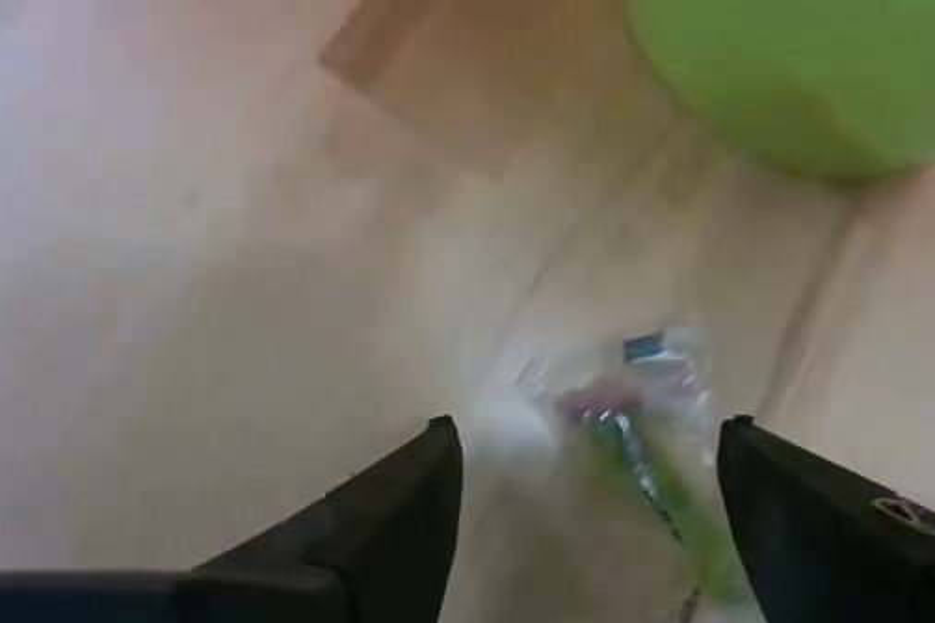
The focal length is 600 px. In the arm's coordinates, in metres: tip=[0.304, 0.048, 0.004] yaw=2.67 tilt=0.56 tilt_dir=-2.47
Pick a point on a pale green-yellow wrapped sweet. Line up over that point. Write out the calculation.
Pale green-yellow wrapped sweet: pixel (636, 437)
Going straight down, the gripper lands at: (571, 444)
Offset right in the image ≈ 0.014 m
Offset up in the image ≈ 0.001 m
Image right, in the arm's axes = (cos(yaw), sin(yaw)) = (cos(2.67), sin(2.67)) = (-0.891, 0.454)
Image up, in the arm's axes = (-sin(yaw), cos(yaw)) = (-0.454, -0.891)
Move = offset right × image right + offset up × image up = 0.014 × (-0.891, 0.454) + 0.001 × (-0.454, -0.891) = (-0.013, 0.005) m
Target = tip + move = (0.304, 0.048) + (-0.013, 0.005) = (0.291, 0.053) m
Length of the move = √((-0.013)² + 0.005²) = 0.014 m
Lined up to begin with (within 0.02 m)? 0.014 < 0.02, so yes
